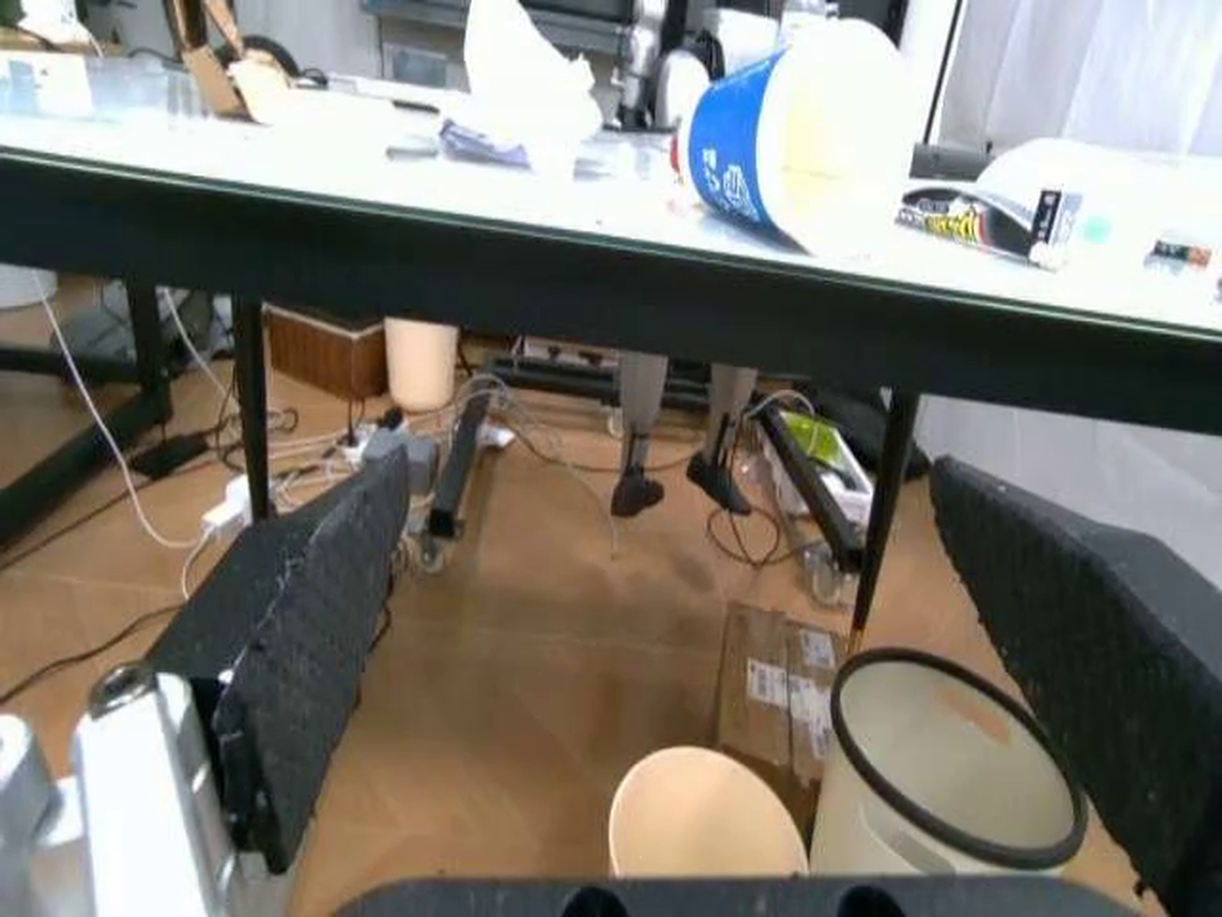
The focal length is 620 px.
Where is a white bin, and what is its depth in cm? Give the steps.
Location: (694, 812)
Edges: (611, 811), (785, 811)
Size in pixels = 785 - 611 = 174 px
Physical size: about 21.1 cm
Distance from the camera = focal length * physical size / size in pixels = 620 * 21.1 / 174 = 75.2 cm
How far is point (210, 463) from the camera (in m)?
1.65
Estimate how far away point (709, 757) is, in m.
0.79
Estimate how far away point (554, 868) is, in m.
0.93
